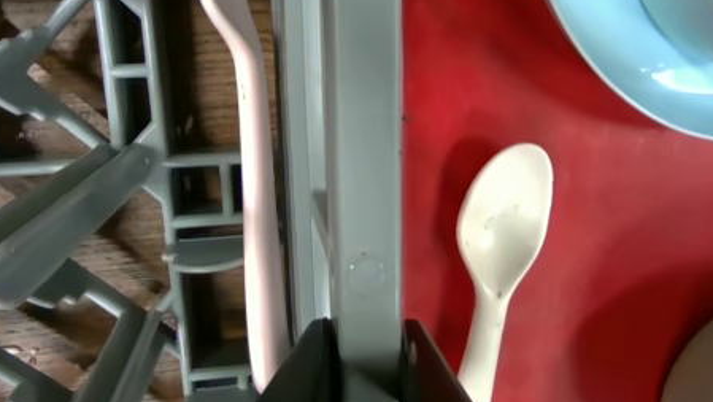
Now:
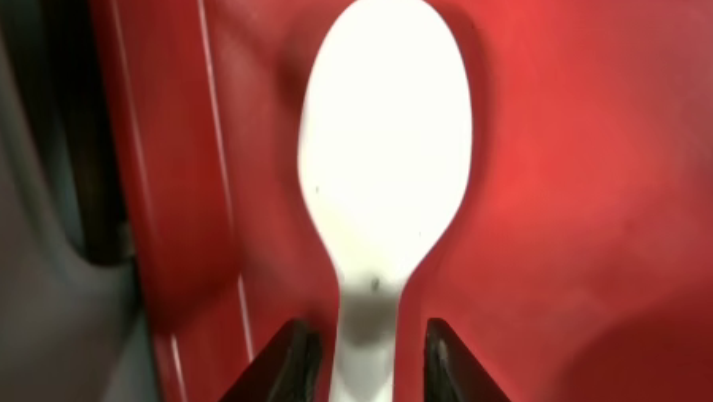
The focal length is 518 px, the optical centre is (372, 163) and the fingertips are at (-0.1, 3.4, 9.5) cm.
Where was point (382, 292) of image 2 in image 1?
[501, 299]
